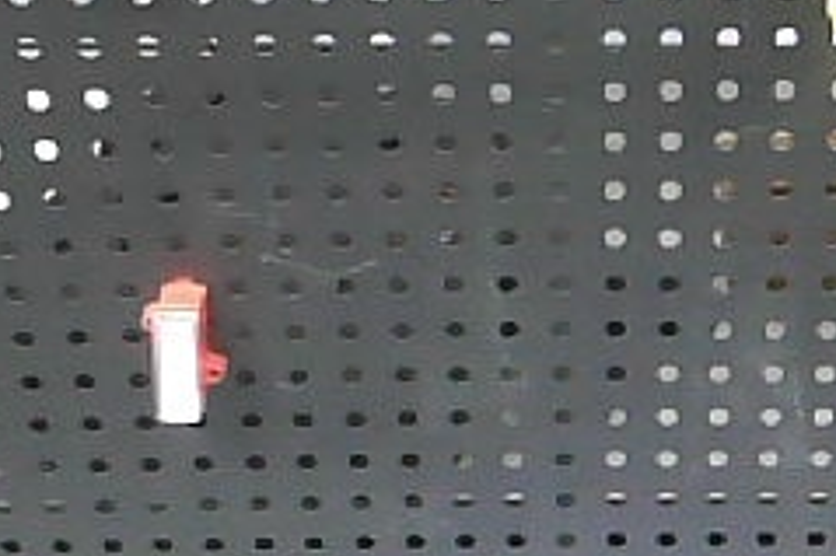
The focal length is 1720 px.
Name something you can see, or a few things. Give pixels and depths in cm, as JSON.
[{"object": "black perforated pegboard panel", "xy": [306, 19], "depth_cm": 46.4}]
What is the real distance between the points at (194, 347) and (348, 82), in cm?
9.1
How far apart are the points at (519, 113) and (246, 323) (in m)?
0.106
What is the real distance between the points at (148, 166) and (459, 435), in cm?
12.6
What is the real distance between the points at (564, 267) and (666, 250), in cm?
3.0
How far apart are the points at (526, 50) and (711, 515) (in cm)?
16.7
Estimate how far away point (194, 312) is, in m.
0.495
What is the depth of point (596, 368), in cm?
51.8
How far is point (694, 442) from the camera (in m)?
0.528
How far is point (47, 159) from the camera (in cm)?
48.1
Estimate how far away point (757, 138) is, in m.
0.484
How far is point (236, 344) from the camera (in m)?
0.509
